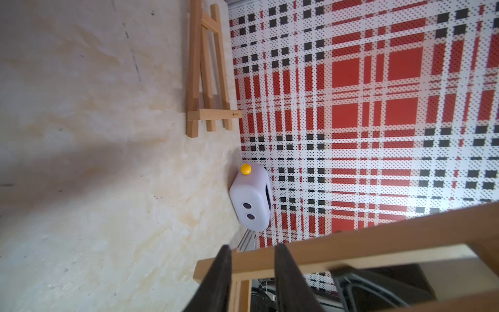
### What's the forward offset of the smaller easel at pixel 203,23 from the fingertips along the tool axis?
37.8 centimetres

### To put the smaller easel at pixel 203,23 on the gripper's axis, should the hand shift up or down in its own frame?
Up

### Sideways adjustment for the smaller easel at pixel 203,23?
Left 10.1 centimetres

